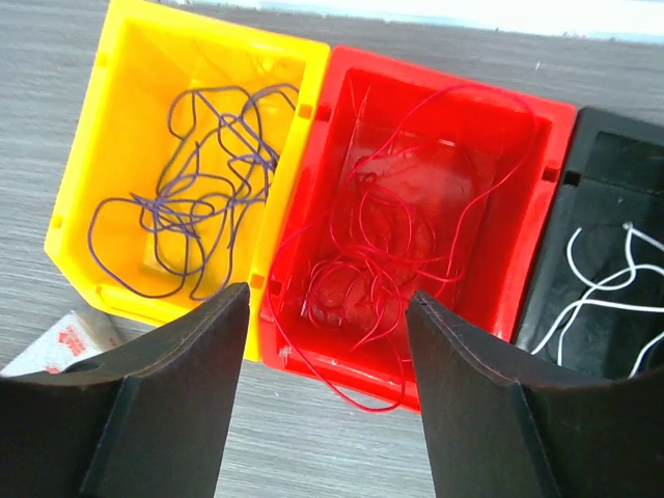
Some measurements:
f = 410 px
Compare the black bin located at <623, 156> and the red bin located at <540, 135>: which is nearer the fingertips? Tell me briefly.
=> That would be the red bin.
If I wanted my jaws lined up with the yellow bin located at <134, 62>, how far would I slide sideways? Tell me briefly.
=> Estimate: 0.107m left.
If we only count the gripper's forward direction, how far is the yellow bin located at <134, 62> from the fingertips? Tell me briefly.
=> About 0.136m, forward only.
